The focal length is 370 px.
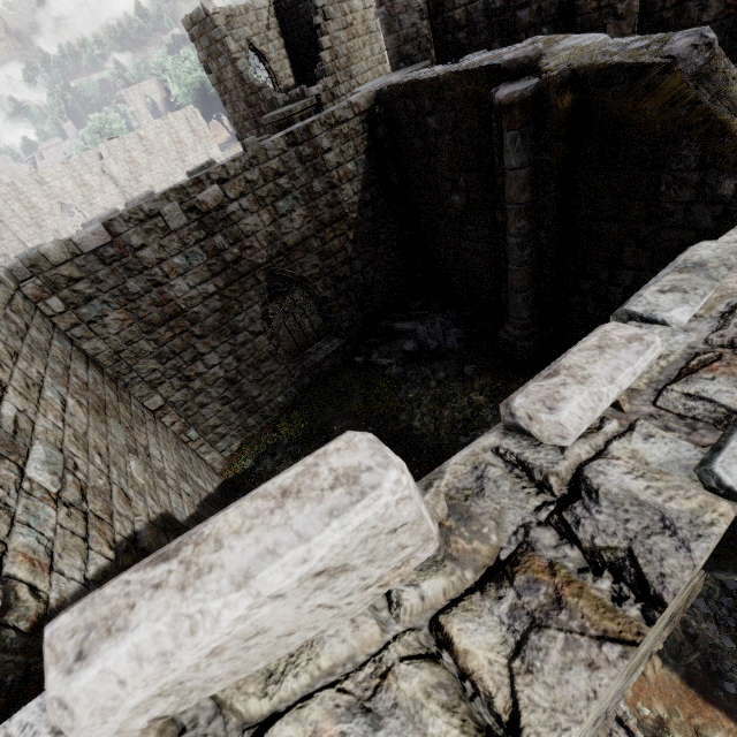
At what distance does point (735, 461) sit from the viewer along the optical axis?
1.00m

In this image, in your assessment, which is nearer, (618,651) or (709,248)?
(618,651)

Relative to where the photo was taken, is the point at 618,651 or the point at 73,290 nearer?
the point at 618,651

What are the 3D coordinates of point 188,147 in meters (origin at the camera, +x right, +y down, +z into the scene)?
(-18.71, -22.89, 38.25)

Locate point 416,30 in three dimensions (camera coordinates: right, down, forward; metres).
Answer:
(1.36, -9.63, 10.50)

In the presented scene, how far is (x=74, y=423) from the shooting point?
5.30 metres

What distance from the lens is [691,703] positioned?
16.3 feet

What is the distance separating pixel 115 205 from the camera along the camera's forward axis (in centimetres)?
3759

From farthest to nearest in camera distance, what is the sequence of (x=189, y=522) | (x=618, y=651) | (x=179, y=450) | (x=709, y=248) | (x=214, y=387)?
(x=214, y=387) → (x=179, y=450) → (x=189, y=522) → (x=709, y=248) → (x=618, y=651)

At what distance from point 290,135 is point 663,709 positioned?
12260mm

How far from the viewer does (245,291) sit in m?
9.67

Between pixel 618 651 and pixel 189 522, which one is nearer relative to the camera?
pixel 618 651

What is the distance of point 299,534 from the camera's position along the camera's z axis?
78cm

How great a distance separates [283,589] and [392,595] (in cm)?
39

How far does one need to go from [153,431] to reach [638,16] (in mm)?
15329

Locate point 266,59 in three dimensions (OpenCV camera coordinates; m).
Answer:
(-5.32, -16.13, 19.22)

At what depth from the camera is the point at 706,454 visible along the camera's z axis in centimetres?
106

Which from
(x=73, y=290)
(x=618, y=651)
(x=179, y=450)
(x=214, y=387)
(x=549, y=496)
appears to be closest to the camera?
(x=618, y=651)

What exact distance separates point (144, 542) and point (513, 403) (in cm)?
528

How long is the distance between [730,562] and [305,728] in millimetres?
1245

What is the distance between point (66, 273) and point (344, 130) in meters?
7.11

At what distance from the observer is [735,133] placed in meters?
4.86

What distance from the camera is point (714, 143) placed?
5.07 meters
